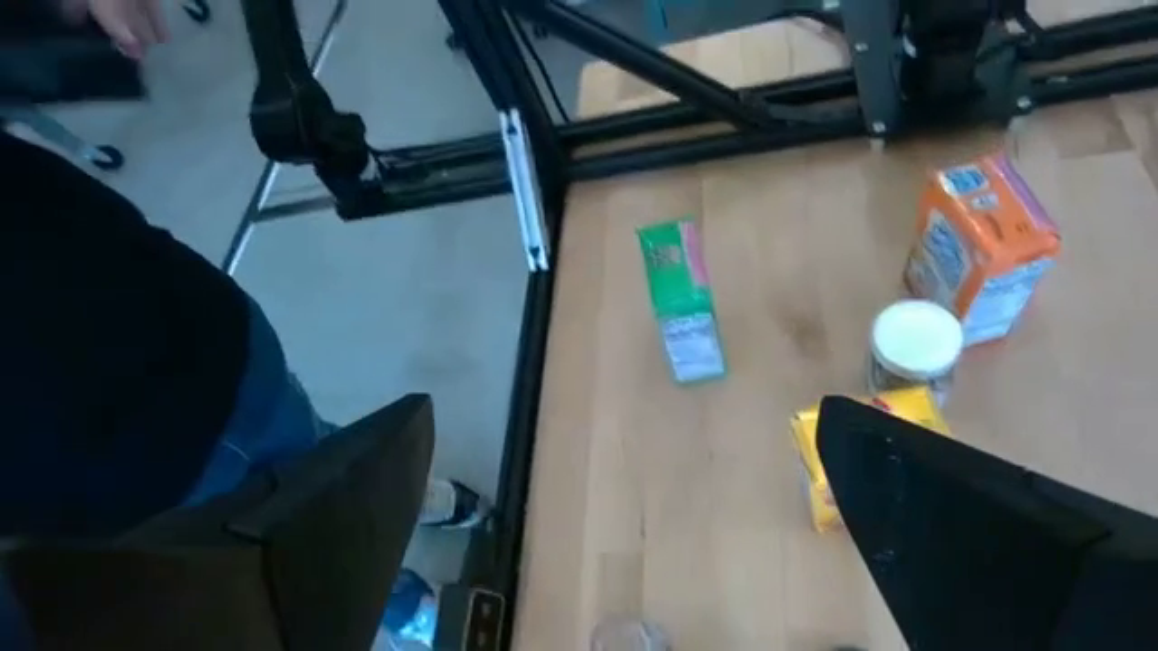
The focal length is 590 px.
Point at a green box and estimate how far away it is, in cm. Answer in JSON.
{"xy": [681, 301], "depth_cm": 37.4}
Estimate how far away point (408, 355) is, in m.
1.706
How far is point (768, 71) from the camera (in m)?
0.614
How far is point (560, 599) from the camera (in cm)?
42.7
